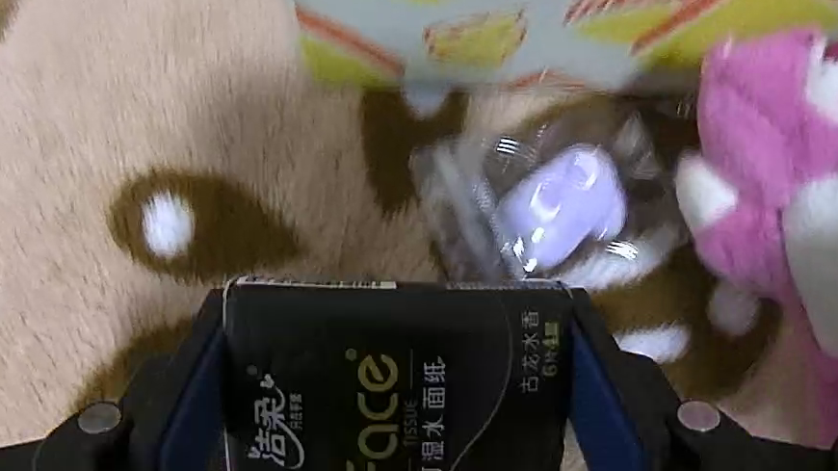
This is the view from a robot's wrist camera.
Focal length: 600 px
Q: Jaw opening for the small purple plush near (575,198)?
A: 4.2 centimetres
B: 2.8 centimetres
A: B
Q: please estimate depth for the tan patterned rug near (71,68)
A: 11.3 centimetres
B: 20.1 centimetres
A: B
